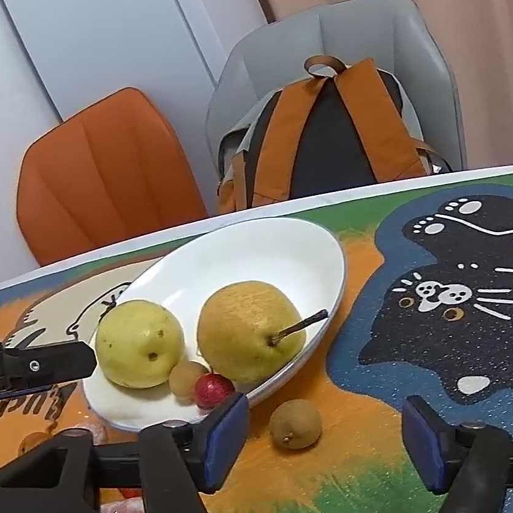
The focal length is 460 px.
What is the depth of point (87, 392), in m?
0.276
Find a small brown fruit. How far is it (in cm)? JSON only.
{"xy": [294, 424], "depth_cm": 22.9}
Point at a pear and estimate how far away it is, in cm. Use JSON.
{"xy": [140, 341], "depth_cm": 27.3}
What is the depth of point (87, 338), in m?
0.410
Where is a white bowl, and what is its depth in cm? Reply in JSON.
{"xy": [297, 257], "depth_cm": 34.2}
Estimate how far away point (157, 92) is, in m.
1.011
